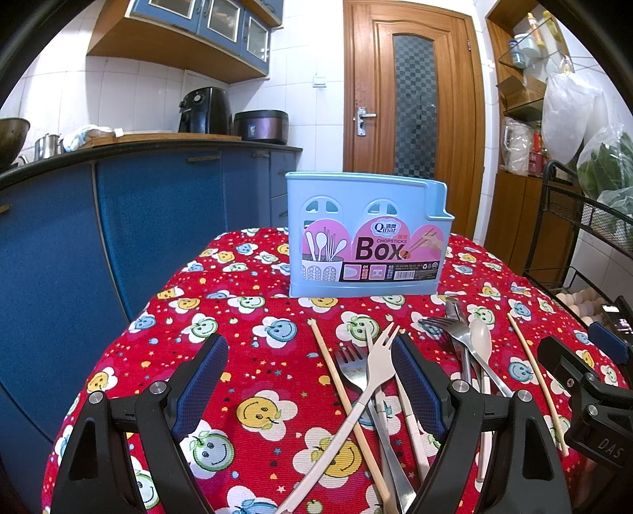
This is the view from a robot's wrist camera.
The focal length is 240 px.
Input: Work out how far the surface at x=466, y=127 is from the camera's viewpoint.
Output: 103.9 cm
Input: Which is nearer in depth, the surface at x=359, y=88 or the surface at x=305, y=351?
Output: the surface at x=305, y=351
Input: How far do you reckon the surface at x=305, y=351 is from the surface at x=466, y=127?
Output: 154.4 cm
Input: Work out whether the surface at x=474, y=319 or the surface at x=303, y=68 is the more distant one.
Output: the surface at x=303, y=68
Input: What distance separates the surface at x=354, y=475 from the camera?
Output: 9.9 cm
